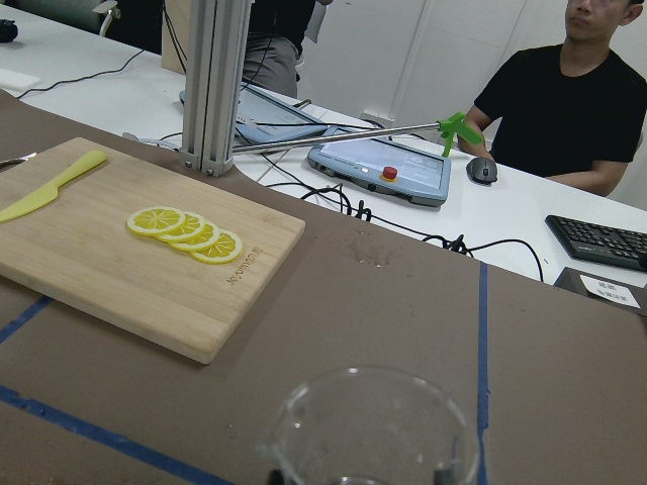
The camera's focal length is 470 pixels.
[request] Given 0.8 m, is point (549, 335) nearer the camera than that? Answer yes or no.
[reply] yes
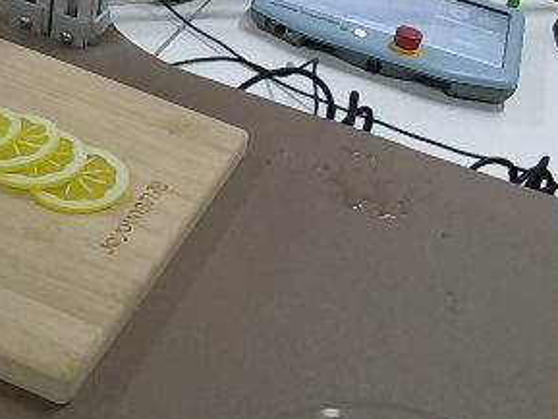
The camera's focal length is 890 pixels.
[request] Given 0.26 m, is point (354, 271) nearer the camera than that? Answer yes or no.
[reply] no
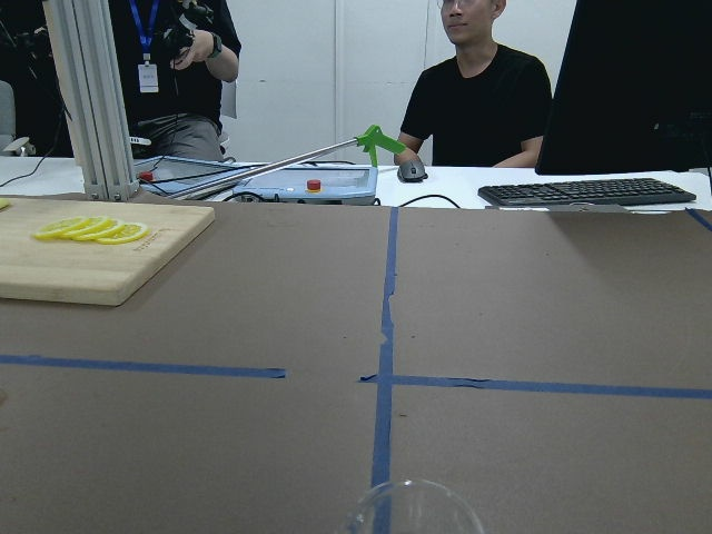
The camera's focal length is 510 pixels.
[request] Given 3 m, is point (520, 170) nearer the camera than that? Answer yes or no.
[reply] yes
